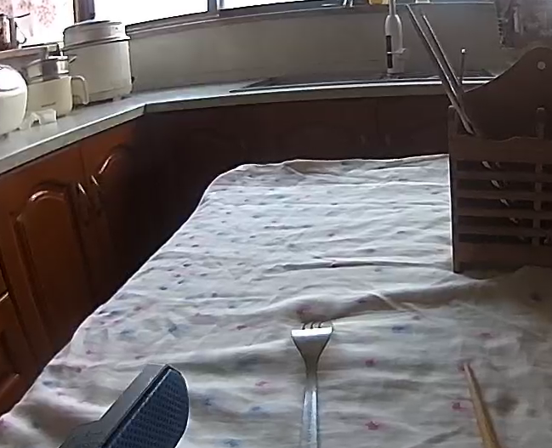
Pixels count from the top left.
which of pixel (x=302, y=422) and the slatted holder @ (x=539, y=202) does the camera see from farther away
slatted holder @ (x=539, y=202)
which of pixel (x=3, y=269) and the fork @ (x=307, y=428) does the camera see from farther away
pixel (x=3, y=269)
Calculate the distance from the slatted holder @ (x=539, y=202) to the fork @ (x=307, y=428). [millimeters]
250
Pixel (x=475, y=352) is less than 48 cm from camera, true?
Yes.
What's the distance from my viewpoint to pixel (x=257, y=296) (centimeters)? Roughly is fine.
42
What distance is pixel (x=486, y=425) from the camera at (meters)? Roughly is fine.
0.24
